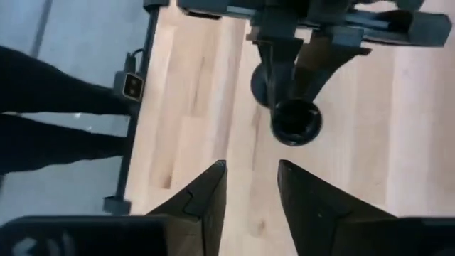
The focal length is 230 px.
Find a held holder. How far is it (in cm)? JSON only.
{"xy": [295, 121], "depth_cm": 16.0}
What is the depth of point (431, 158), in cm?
30.9
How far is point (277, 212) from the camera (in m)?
0.35
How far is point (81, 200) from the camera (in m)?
1.41
